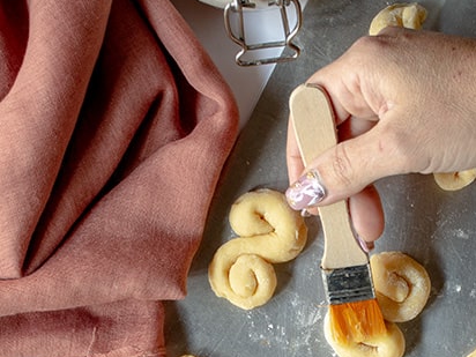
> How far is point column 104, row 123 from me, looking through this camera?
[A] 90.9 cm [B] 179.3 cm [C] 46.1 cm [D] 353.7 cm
A
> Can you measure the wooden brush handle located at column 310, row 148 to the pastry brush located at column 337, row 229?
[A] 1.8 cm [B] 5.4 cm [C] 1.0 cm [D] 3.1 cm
B
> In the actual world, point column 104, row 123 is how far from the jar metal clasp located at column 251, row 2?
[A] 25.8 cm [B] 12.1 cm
B
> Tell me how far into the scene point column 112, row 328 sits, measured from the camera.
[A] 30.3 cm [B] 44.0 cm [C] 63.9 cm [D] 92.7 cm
D
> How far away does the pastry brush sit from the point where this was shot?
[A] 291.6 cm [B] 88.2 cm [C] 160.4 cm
B
